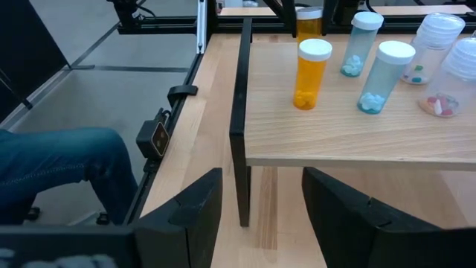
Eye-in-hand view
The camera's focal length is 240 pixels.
Operator: The small orange bottle located at <314, 51> — real length?
Robot: 6.4cm.
Operator: Looking at the small orange bottle located at <314, 51>, how wide is it?
Robot: 2.2cm.
Operator: What's the range from the camera to the small orange bottle located at <314, 51>?
Robot: 19.3cm.
